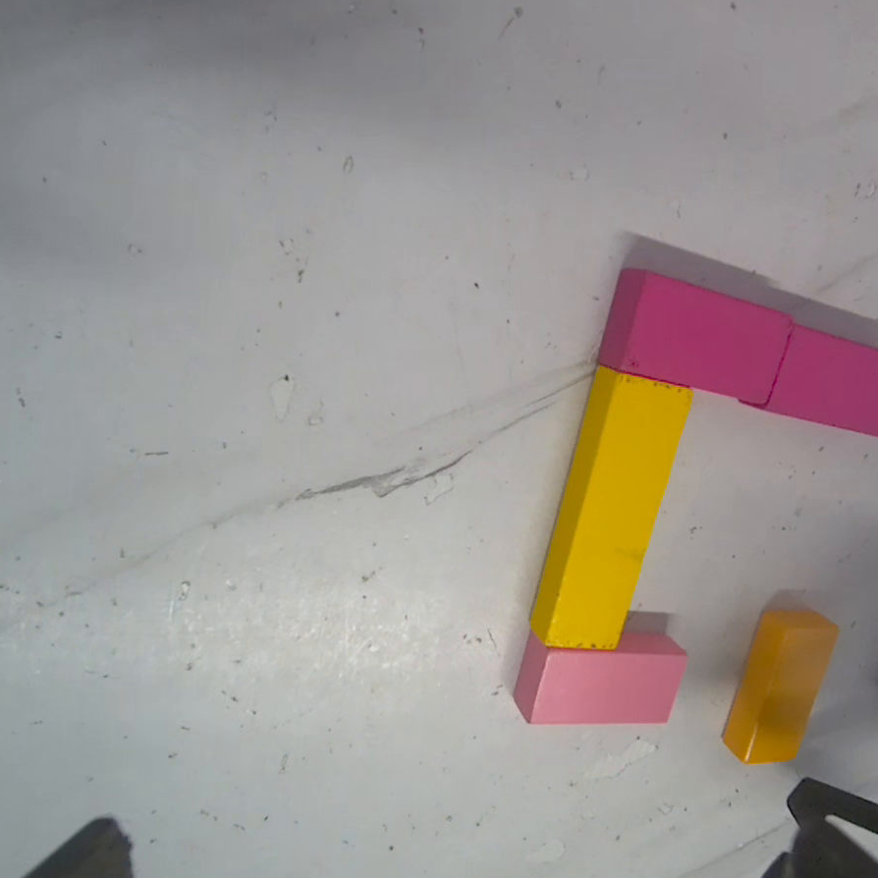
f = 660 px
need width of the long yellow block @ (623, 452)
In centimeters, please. 3
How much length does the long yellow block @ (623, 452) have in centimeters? 9
